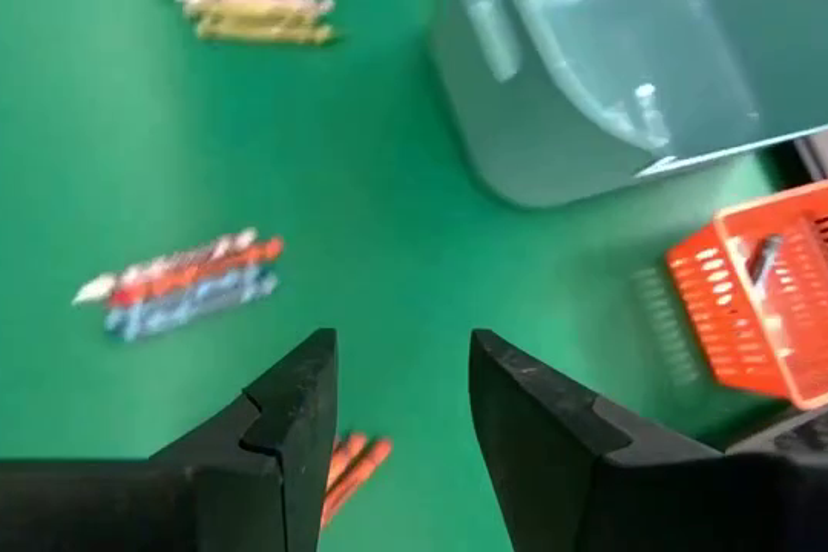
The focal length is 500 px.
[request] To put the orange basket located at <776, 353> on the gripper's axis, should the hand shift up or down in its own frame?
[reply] Down
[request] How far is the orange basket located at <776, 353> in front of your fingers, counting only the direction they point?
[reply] 133 mm
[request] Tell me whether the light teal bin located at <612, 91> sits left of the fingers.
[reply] No
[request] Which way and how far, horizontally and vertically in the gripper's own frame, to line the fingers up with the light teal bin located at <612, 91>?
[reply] 164 mm right, then 51 mm up
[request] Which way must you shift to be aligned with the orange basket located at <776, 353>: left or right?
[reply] Right
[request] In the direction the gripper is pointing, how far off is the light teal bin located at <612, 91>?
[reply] 279 mm
